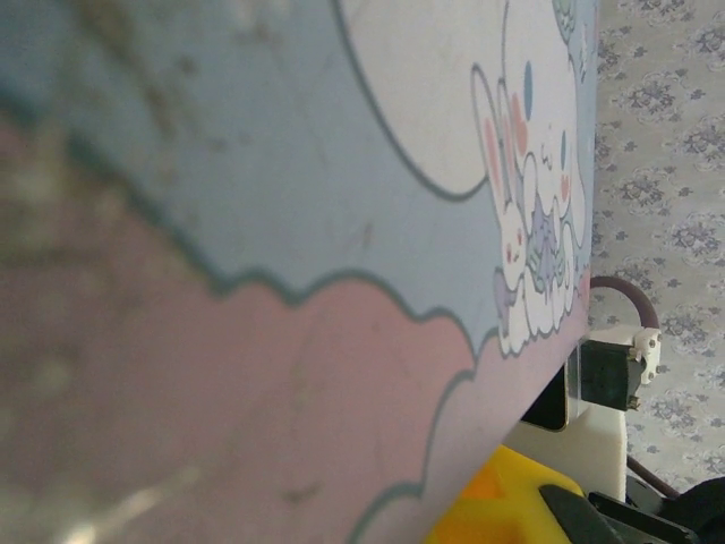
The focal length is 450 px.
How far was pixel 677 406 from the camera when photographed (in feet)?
1.903

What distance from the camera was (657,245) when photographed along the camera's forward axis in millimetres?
570

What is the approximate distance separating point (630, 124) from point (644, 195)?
0.094 metres

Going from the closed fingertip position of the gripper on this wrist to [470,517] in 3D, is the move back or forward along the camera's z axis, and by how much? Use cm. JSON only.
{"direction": "back", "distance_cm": 3.6}

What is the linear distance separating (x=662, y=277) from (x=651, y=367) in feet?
1.580

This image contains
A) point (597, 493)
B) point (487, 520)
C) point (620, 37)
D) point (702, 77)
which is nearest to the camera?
point (487, 520)

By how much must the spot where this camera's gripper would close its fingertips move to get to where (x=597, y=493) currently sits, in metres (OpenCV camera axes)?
(0.086, 0.049, 0.074)

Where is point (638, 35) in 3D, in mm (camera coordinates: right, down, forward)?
(340, -298, 553)

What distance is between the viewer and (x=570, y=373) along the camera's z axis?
164mm

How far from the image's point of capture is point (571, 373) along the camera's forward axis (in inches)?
6.46

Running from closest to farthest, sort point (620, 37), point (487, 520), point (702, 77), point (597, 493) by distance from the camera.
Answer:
1. point (487, 520)
2. point (597, 493)
3. point (702, 77)
4. point (620, 37)

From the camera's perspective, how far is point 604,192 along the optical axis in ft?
1.948

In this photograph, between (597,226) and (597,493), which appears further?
(597,226)

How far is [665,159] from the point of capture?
55.5 cm

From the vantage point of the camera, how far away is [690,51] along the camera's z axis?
52.9cm

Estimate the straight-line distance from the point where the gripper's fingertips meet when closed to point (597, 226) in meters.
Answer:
0.606

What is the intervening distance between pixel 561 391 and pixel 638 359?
0.029m

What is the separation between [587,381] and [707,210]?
51.5 centimetres

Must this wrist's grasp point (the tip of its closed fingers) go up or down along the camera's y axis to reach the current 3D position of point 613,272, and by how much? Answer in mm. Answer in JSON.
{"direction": "up", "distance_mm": 35}

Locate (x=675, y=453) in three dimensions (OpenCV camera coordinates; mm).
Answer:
(412, 242, 588)

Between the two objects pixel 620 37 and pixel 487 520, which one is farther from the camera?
pixel 620 37

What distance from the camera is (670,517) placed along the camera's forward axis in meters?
0.195

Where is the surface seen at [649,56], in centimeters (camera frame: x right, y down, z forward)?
(35.3, -27.1, 55.0)

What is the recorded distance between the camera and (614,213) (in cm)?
59.1

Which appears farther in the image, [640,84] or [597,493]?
[640,84]

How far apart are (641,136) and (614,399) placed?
52.9cm
